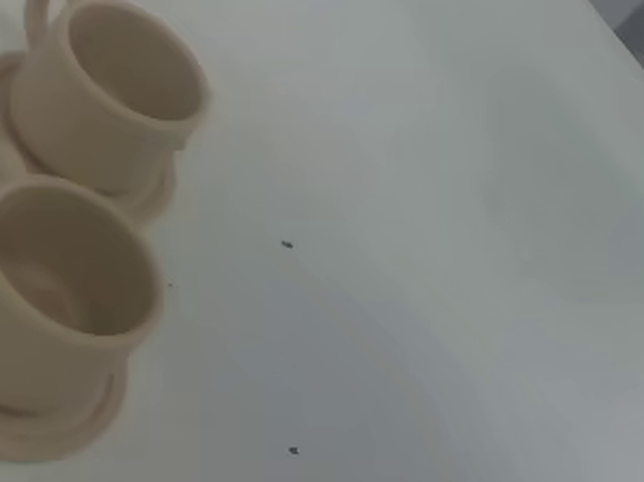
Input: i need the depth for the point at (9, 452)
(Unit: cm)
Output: 28.0 cm.
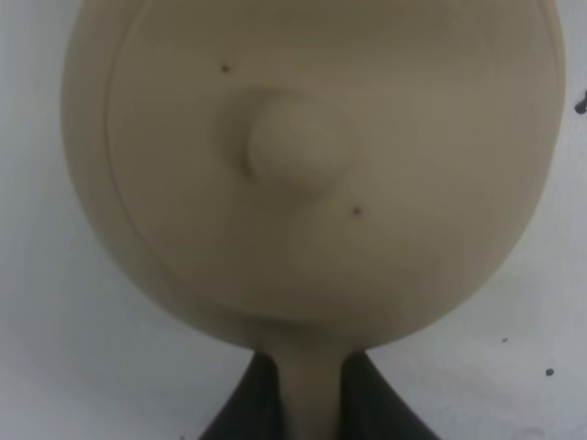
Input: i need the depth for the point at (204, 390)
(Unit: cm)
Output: 17.7 cm.
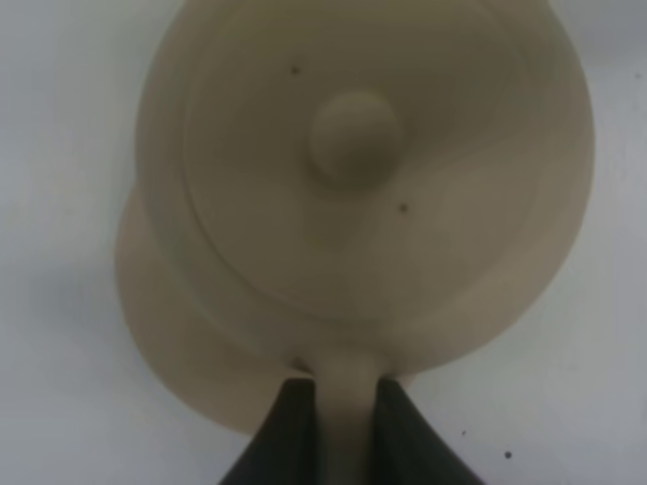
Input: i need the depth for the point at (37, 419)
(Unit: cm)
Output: 23.8 cm.
